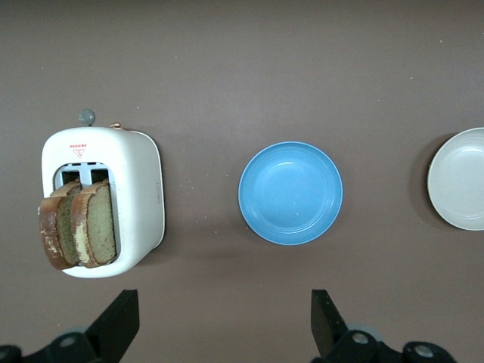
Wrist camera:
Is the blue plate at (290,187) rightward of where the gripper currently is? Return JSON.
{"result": true}

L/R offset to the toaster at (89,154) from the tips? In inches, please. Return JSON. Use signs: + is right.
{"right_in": -8}

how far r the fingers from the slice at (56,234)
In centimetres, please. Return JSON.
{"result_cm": 29}

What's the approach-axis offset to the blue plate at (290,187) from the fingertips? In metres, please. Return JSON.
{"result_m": 0.41}

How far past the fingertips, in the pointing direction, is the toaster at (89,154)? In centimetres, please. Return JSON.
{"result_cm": 26}

